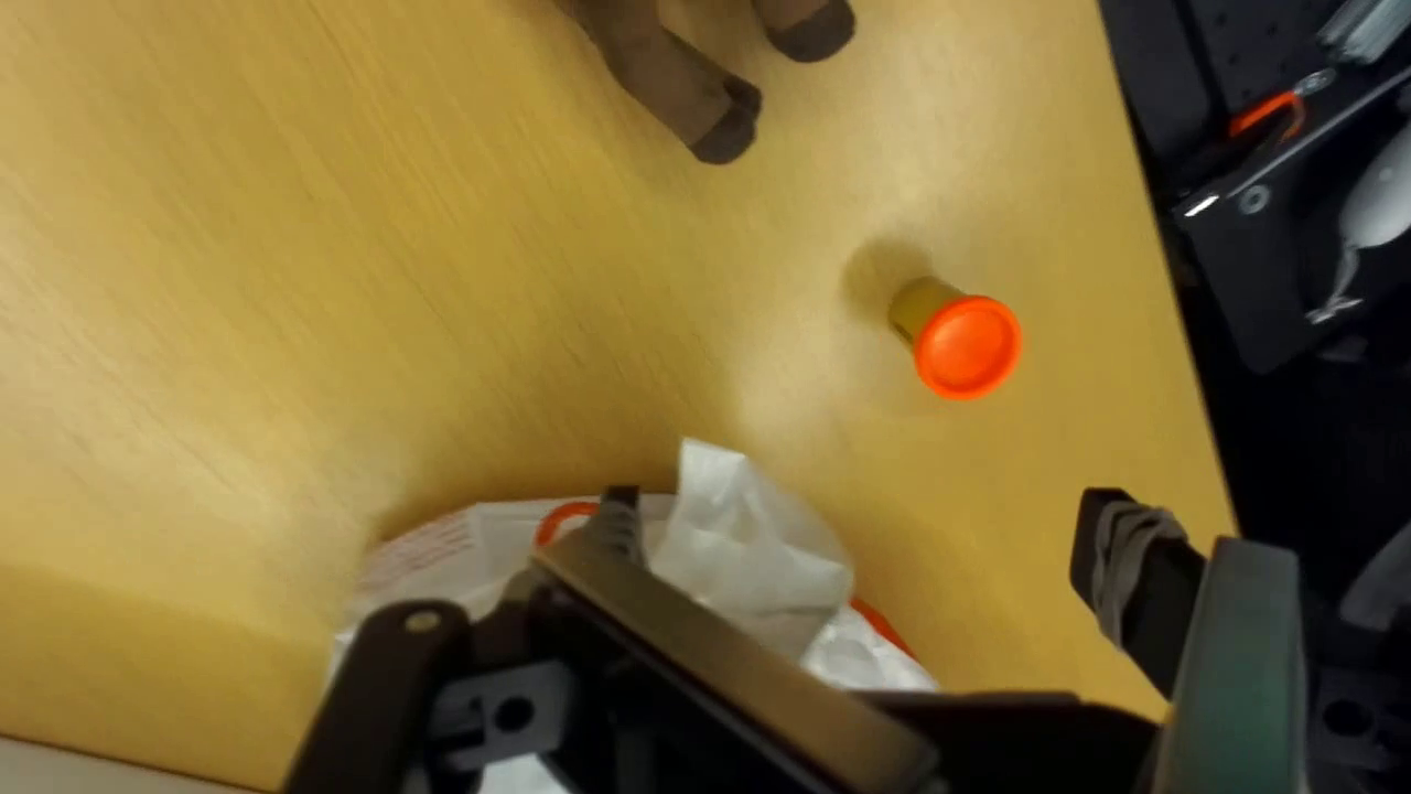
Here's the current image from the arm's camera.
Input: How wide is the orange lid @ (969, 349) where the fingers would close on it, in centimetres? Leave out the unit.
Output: 5.0
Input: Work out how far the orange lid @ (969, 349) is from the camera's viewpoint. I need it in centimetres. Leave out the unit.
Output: 38.2
